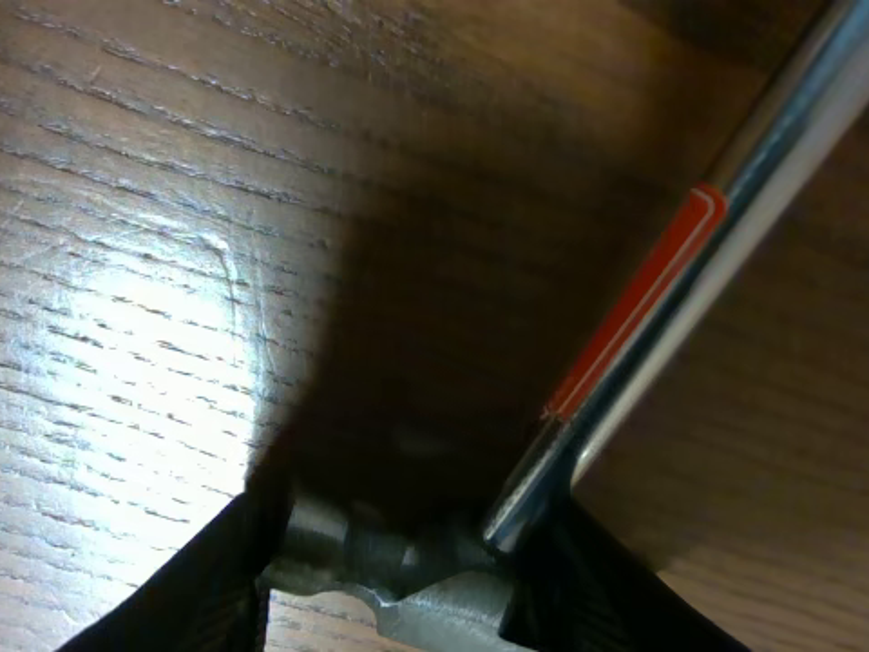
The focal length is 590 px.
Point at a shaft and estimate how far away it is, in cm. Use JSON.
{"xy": [857, 42], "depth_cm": 6.5}
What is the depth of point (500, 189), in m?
0.080
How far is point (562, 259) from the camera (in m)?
0.083
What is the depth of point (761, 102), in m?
0.069
